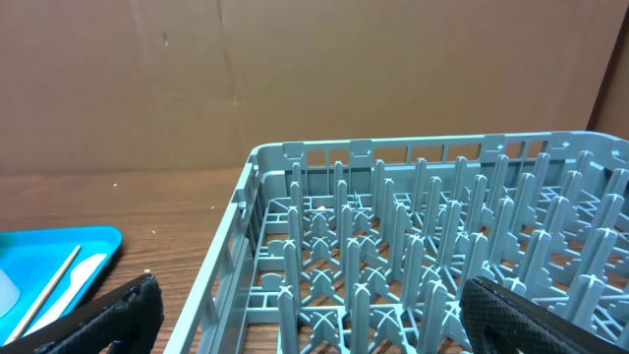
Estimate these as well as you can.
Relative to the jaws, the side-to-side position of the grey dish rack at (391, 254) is 0.084m to the right.
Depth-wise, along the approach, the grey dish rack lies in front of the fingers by 0.203m.
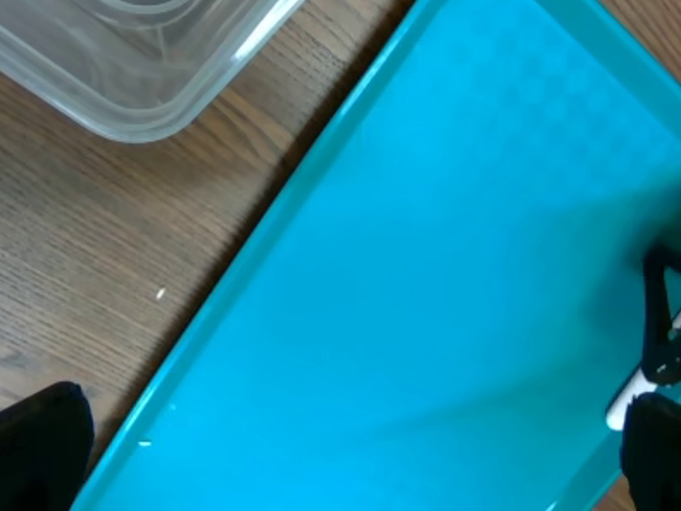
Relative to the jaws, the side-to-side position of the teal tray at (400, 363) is 0.025m to the right.
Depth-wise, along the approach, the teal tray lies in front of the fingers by 0.179m.
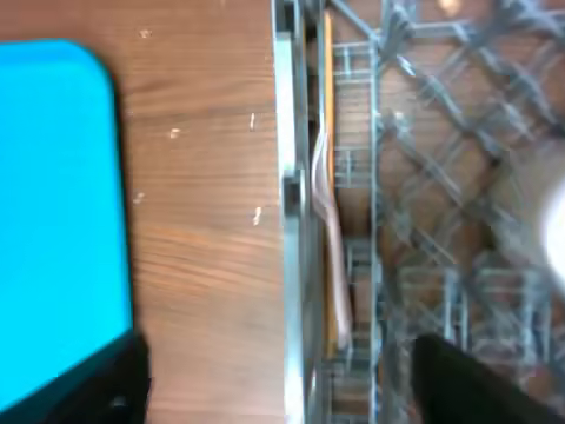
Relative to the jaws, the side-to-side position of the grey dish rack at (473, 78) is 0.133m to the right.
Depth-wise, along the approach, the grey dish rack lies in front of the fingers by 0.206m.
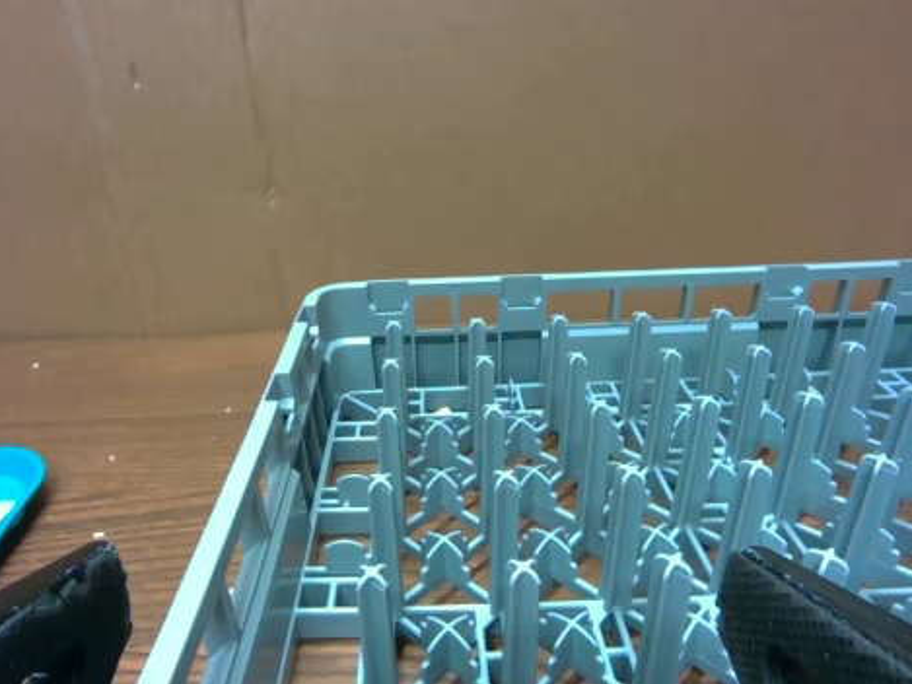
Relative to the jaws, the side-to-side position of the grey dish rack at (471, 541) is 0.024m to the right.
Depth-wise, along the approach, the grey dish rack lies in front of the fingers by 0.196m.
